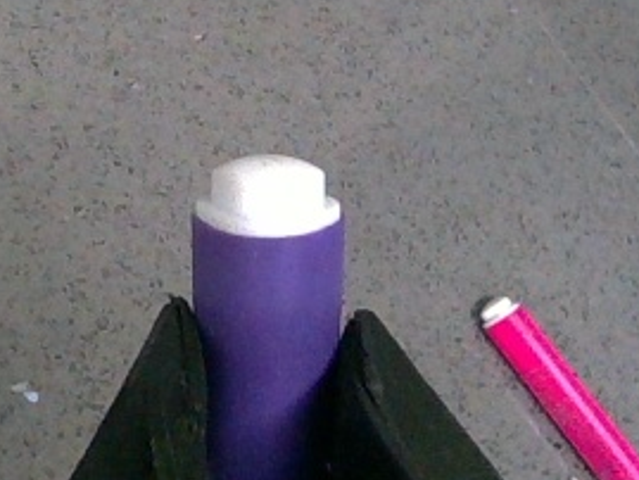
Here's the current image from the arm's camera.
**Question:** Measure point (559, 367) to point (369, 120), straight line. Measure in cm. Reply in plain English.
**Answer:** 11.0 cm

**Question:** Do you think point (84, 108) or point (5, 381) is closer to the camera? Reply in plain English.
**Answer:** Pretty sure it's point (5, 381).

**Question:** Range to point (331, 326) in cm? Reply in plain English.
**Answer:** Depth: 9.7 cm.

**Question:** What's the distance to point (203, 255) from the camera position in cm? Reply in plain English.
**Answer:** About 9.4 cm from the camera.

**Question:** Is the gap between the camera and point (369, 120) smaller than 20 cm? Reply YES or NO.
**Answer:** NO

**Question:** Distance from point (84, 108) to point (203, 255) in cm? Reply in plain English.
**Answer:** The distance is about 24.3 cm.

